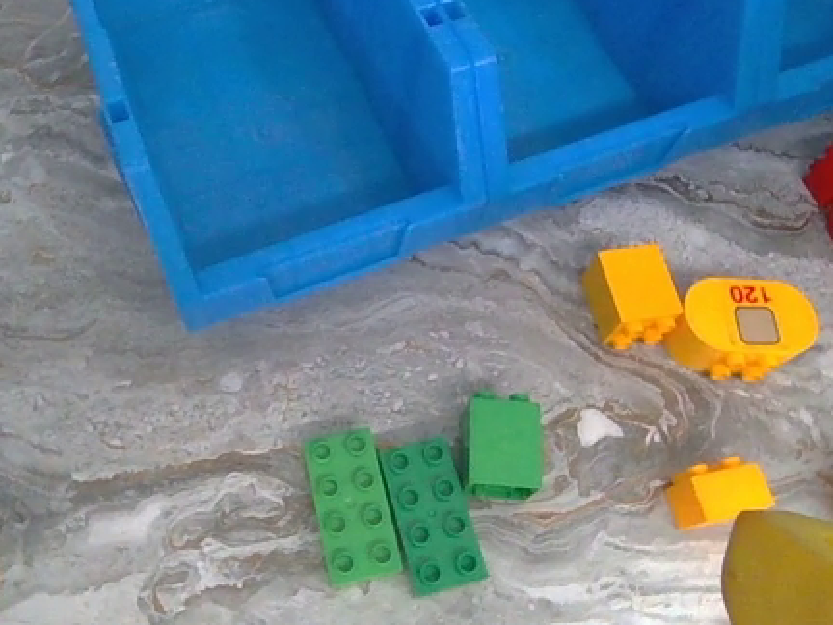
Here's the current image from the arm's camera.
Suppose the blue bin located at (286, 80) gets bumped leftward in the photo. Does that move it toward the centre?
no

Which half of the photo could be discarded by mistake without losing the orange-yellow brick located at (706, 494), right or left?
left

